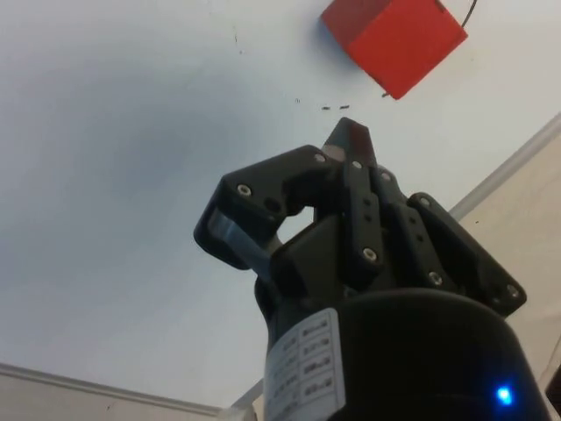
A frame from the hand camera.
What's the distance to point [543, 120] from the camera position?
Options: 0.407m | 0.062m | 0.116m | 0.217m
0.407m
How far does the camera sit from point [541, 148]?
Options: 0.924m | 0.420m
0.420m
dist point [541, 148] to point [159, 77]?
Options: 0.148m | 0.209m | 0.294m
0.294m
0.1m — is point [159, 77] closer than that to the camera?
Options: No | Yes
No
